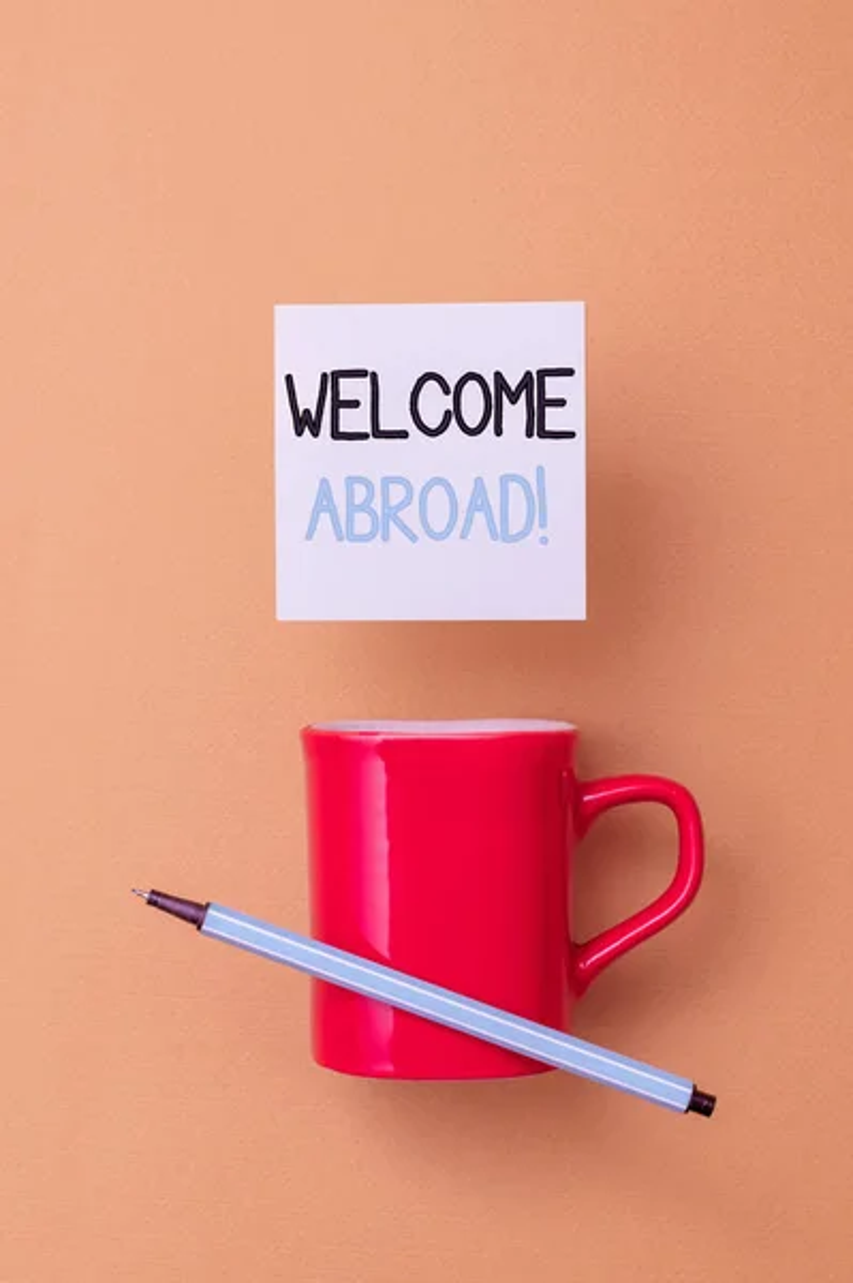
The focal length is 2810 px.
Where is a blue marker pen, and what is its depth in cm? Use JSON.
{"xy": [439, 1006], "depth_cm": 68.5}
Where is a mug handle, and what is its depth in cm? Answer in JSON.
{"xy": [678, 884], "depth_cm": 71.6}
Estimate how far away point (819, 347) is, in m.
0.758
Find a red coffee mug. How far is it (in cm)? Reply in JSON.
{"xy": [464, 879], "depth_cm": 69.1}
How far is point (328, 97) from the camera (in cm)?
76.7
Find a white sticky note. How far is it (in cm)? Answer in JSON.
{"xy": [430, 462], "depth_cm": 71.1}
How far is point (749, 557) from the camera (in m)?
0.759
